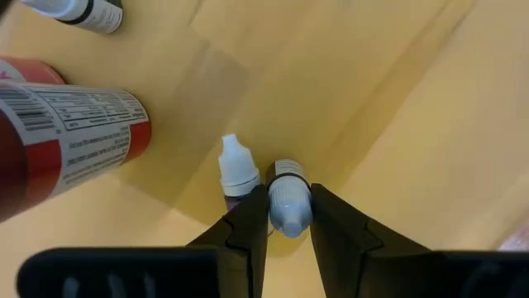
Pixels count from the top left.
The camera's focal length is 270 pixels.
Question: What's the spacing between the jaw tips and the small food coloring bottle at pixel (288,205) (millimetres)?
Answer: 20

